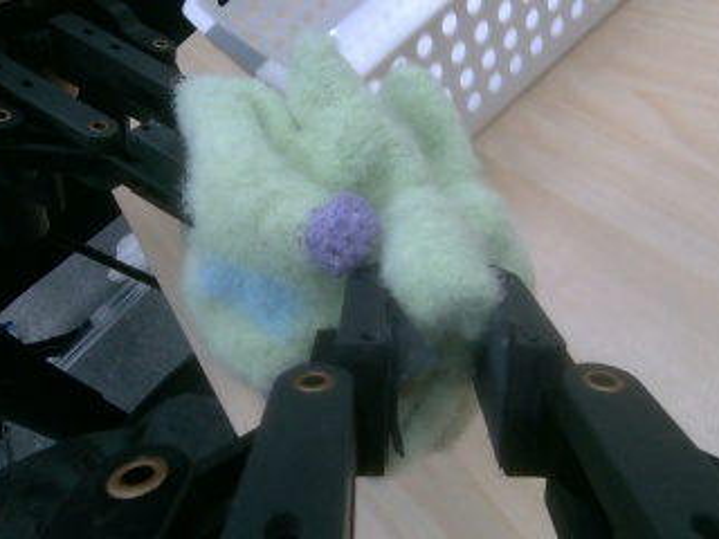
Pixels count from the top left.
**What's the distance to the basket at (470, 43) from the camera position?**
~223mm

**Identify the one closer to the camera: the toy at (335, 225) or the surface at (695, 463).**
the surface at (695, 463)

**i need the depth for the surface at (279, 295)**
~100mm

**What's the z-distance of the surface at (574, 463) from the camera?**
~64mm

**what depth is the surface at (529, 362) at**
~72mm

**Find the real distance, not the image one, between the basket at (470, 43) and the surface at (695, 463).**
~213mm

**Tell me the distance from the camera to the surface at (515, 452).**
~76mm

**closest to cam between the surface at (623, 477) and the surface at (41, 506)?**
the surface at (623, 477)

